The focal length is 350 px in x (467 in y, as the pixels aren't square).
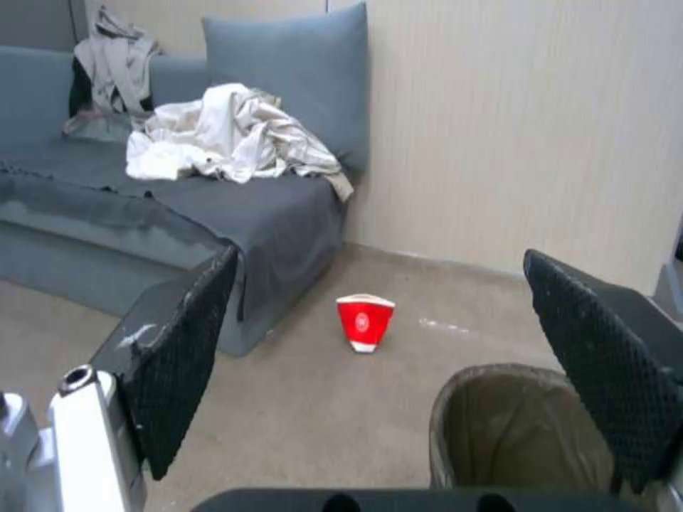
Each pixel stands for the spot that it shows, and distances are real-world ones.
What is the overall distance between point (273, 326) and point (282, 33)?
30.63 inches

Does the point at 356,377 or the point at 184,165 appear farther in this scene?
the point at 184,165

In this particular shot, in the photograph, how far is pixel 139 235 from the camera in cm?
82.8

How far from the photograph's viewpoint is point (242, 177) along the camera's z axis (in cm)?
103.6

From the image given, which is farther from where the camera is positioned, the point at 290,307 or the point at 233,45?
the point at 233,45

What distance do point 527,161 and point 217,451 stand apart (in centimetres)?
118.1

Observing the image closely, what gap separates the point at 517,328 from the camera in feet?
3.39

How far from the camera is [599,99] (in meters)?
1.12

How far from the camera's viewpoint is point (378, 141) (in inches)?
53.09

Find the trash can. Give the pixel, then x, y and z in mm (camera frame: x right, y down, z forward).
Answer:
(509, 427), at (219, 164, 451)

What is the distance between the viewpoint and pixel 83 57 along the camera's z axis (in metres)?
1.49

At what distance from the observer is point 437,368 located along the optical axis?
2.853 ft

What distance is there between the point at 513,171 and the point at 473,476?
3.291 ft

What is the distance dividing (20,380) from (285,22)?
1076mm

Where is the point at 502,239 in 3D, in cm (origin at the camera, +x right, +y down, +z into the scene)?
(60.7, -5.4, 131.2)

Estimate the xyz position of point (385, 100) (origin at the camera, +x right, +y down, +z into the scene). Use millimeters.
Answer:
(167, -442, 1304)

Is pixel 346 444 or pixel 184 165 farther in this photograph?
pixel 184 165

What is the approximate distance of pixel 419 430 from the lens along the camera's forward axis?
2.329 ft
